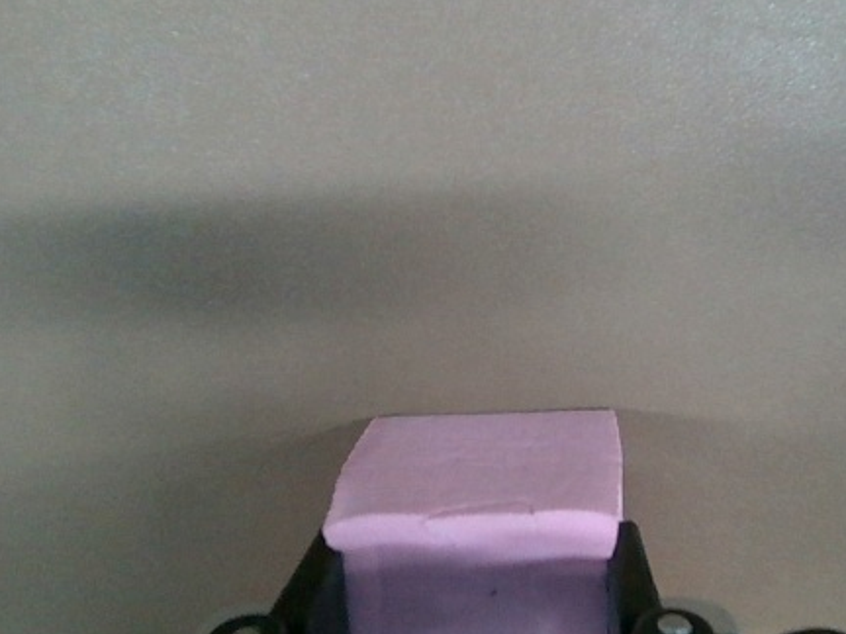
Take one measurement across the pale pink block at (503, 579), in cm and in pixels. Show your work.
True size ~ 4.7 cm
Edge pixels: (349, 579), (604, 579)
Size in pixels = 604 - 349 = 255 px
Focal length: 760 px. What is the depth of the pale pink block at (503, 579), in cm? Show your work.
Distance from the camera = focal length * true size / size in pixels = 760 * 4.7 / 255 = 14.0 cm
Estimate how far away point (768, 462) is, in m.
0.198
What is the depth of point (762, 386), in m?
0.194
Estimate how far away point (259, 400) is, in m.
0.194
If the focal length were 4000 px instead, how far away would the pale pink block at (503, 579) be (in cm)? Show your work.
Distance from the camera = focal length * true size / size in pixels = 4000 * 4.7 / 255 = 73.7 cm
